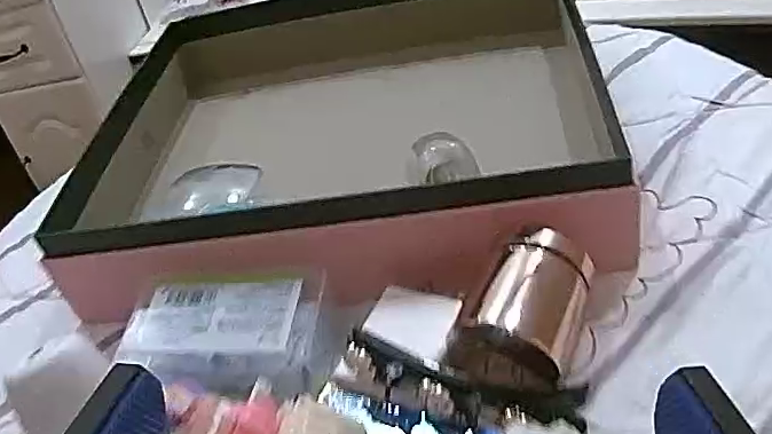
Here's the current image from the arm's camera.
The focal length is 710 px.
For a two-finger grasp, how wide is the copper canister in millimetres? Answer: Approximately 41mm.
Give the true size of the copper canister along its longest axis. Answer in millimetres. Answer: 62mm, roughly.
Checking: how far is the copper canister from my camera right now in millimetres? Answer: Roughly 244mm from the viewpoint.
